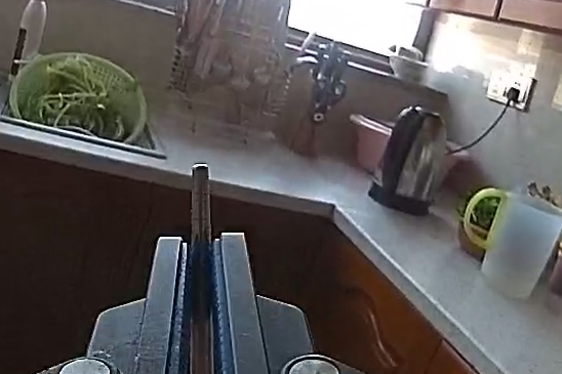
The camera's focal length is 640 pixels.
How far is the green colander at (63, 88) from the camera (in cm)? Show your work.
Actual size ≈ 30.5 cm
Opposite edges: (15, 78), (147, 107)
Apparent size = √((147 − 15)² + (107 − 78)²) = 135 px
Distance = focal length × actual size / apparent size = 640 × 30.5 / 135 = 144.6 cm
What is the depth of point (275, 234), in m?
1.23
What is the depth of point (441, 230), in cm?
123.9
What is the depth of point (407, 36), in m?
2.00
